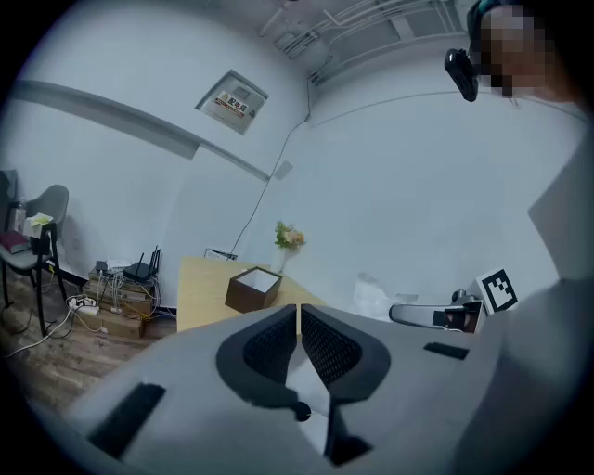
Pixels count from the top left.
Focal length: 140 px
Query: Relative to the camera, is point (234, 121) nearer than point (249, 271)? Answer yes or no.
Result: no
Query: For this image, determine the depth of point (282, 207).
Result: ~114.1 cm
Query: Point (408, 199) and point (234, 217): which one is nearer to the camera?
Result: point (408, 199)
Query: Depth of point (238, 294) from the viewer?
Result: ~39.2 cm
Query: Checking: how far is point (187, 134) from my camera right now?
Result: ~74.3 cm
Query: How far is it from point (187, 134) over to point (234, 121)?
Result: ~41.3 cm
